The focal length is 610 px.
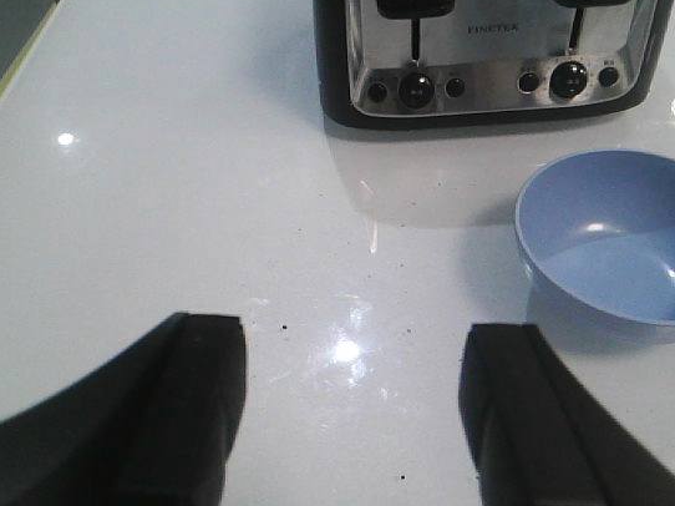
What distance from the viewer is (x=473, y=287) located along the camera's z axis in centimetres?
39.6

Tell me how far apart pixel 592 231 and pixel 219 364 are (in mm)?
361

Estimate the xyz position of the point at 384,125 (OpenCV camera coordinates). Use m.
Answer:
(0.037, -0.102, 0.484)

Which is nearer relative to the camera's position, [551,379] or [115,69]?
[551,379]

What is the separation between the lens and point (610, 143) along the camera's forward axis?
47.3 cm

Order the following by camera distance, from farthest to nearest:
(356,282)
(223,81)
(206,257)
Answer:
(223,81)
(206,257)
(356,282)

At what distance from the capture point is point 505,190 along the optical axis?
452mm

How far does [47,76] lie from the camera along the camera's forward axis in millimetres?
615

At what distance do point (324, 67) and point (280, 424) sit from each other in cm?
26.5

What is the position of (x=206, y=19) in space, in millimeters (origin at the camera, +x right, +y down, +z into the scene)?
(-144, -256, 666)

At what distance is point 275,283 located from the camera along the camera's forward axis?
0.41m

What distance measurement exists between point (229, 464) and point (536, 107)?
0.33 meters

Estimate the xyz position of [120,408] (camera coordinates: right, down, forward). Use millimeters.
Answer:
(-29, 20, 84)

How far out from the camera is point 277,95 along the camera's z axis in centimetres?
55.9

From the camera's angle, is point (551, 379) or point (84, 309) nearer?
point (551, 379)

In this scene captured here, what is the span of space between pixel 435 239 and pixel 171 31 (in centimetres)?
40.6

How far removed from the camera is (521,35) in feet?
1.42

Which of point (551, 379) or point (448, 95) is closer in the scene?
point (551, 379)

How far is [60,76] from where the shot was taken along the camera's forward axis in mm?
613

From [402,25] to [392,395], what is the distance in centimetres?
25.4

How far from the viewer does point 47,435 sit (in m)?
0.08

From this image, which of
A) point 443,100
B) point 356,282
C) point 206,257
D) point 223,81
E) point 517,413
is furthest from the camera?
point 223,81

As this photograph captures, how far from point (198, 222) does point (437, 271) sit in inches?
7.16
